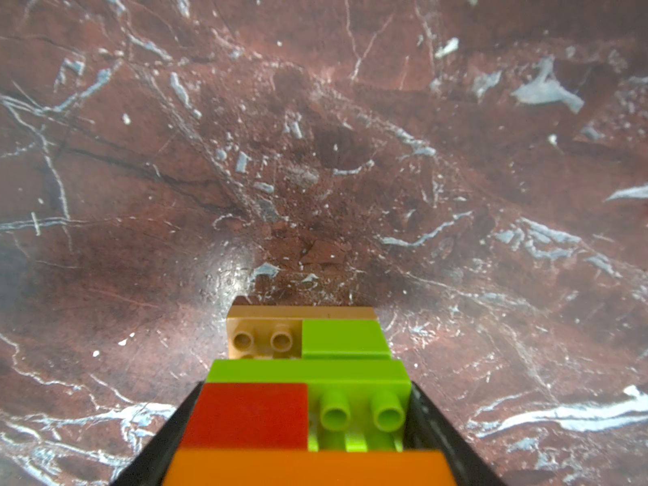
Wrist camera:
| the spot at (x=371, y=126) camera distance | 103 millimetres |
| the spot at (x=357, y=63) camera distance | 96 millimetres |
| the spot at (x=580, y=455) camera distance | 162 millimetres |
| the spot at (x=136, y=462) camera distance | 60 millimetres |
| the spot at (x=461, y=103) camera distance | 103 millimetres |
| the spot at (x=96, y=179) camera distance | 101 millimetres |
| est. distance the spot at (x=580, y=455) to the spot at (x=292, y=110) | 225 millimetres |
| the spot at (x=292, y=110) depth from viewpoint | 99 millimetres |
